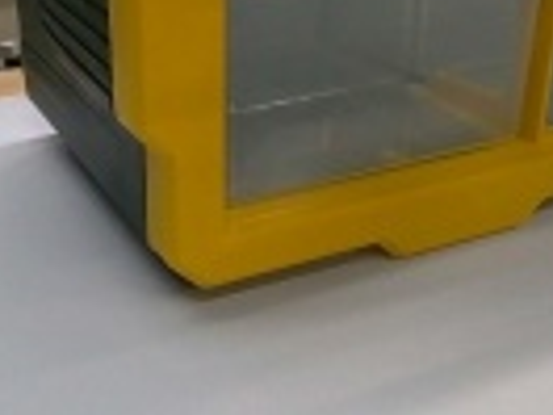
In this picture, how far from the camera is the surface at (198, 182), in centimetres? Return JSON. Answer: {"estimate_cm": 23.8}
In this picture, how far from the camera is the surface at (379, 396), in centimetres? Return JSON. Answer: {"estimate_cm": 23.0}
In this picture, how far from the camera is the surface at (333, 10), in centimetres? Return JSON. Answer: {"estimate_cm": 25.6}
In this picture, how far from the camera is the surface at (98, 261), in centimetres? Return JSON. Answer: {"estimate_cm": 28.2}
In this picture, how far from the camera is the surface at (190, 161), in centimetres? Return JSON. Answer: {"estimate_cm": 23.4}
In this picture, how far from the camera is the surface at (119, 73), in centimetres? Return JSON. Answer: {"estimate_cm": 22.6}
